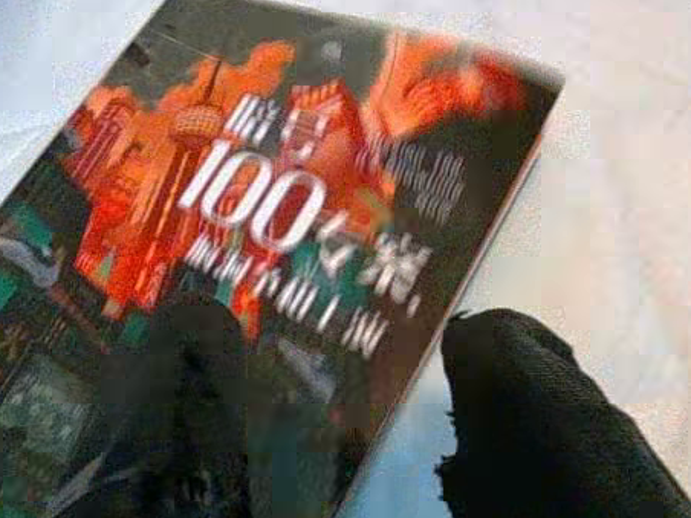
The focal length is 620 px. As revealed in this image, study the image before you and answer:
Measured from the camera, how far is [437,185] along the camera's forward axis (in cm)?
16.7

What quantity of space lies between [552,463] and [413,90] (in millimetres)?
130

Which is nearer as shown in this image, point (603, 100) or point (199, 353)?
point (199, 353)

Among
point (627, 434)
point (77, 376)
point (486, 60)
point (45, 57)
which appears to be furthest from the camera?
point (45, 57)

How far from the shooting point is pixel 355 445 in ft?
0.473

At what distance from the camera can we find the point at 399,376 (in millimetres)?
149

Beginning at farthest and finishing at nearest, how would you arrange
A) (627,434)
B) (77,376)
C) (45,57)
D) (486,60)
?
(45,57), (486,60), (77,376), (627,434)

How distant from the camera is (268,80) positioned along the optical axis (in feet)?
0.628

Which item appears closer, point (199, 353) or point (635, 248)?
point (199, 353)

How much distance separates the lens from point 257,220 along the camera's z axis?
0.169 meters

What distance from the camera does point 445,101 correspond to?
0.177 metres

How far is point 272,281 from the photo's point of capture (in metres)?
0.159

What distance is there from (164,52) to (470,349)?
15.8cm

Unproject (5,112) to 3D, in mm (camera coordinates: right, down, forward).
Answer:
(-129, -56, 225)

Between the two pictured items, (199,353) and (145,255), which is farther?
(145,255)

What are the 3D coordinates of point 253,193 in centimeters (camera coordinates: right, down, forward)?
(-2.6, -1.8, 17.3)

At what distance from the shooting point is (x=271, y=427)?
0.144 metres

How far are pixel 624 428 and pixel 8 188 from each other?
0.681 feet

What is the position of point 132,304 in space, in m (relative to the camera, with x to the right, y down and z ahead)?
(-0.059, 0.013, 0.165)

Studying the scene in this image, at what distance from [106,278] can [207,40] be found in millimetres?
86

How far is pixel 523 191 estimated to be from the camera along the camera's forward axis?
19.4 centimetres

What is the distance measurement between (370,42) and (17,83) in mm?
140

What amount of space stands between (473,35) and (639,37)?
0.056 meters
